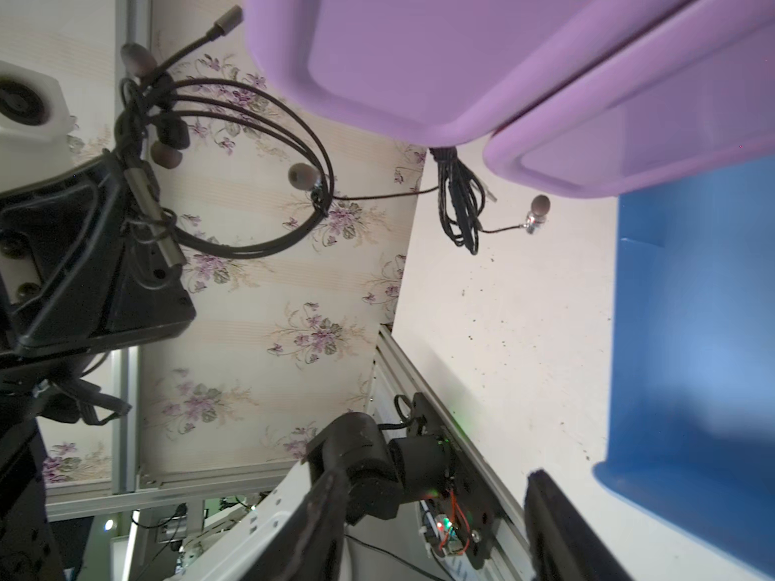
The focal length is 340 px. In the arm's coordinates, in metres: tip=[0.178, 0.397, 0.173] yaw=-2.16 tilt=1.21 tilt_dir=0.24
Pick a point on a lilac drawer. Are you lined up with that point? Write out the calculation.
Lilac drawer: pixel (686, 104)
Spot straight below the gripper: (720, 443)
Offset right in the image ≈ 0.056 m (as if seen from straight overhead; perspective puts the point's pixel left of the landing spot)
Offset up in the image ≈ 0.094 m
Image right, in the arm's axes = (cos(yaw), sin(yaw)) = (cos(-2.16), sin(-2.16)) = (-0.556, -0.831)
Image up, in the arm's axes = (-sin(yaw), cos(yaw)) = (0.831, -0.556)
Move = offset right · image right + offset up · image up = 0.056 · (-0.556, -0.831) + 0.094 · (0.831, -0.556) = (0.047, -0.099) m
Target = tip + move = (0.178, 0.397) + (0.047, -0.099) = (0.225, 0.298) m
Distance to move = √(0.047² + (-0.099)²) = 0.110 m
Lined up (within 0.02 m)? 0.110 ≥ 0.02, so no
